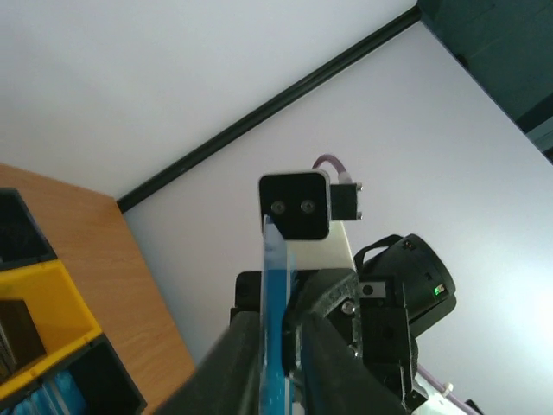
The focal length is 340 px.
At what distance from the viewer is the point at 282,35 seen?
0.702 m

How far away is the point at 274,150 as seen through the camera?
0.895 meters

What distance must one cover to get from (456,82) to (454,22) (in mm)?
2052

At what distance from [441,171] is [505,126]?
18.4cm

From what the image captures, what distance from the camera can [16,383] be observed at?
1.106 feet

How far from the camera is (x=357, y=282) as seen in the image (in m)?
0.183

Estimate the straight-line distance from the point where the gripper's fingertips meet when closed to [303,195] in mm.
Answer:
113

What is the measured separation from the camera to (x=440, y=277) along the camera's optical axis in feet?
0.814

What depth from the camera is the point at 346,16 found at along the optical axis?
761mm

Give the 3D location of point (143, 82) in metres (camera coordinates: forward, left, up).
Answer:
(0.614, 0.239, 0.230)

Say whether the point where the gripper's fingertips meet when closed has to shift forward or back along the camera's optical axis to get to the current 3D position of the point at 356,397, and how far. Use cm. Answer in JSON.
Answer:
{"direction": "back", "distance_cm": 3.9}

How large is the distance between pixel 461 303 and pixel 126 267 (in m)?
0.752

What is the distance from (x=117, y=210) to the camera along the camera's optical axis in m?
0.874

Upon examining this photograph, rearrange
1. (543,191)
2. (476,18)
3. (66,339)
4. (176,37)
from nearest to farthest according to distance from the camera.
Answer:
(66,339), (176,37), (543,191), (476,18)

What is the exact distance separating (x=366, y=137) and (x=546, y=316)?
1.806 ft

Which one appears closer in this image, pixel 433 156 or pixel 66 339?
pixel 66 339

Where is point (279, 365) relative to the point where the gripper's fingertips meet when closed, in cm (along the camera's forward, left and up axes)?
(1.6, -0.1, -1.7)

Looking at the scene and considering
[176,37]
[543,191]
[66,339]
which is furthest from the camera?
[543,191]

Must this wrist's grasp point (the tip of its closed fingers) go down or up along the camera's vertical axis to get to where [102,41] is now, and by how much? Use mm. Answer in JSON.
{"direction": "up", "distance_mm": 286}

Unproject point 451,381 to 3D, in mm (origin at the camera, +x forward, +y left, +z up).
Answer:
(715, -380, -370)

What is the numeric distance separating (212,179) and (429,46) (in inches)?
26.22

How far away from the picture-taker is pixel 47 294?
18.27 inches

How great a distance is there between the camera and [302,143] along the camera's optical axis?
0.884m

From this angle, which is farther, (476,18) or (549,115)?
(476,18)

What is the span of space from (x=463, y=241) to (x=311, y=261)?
0.690 metres

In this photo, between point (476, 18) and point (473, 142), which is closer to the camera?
point (473, 142)

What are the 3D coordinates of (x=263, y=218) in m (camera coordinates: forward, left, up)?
(0.202, 0.006, -0.006)
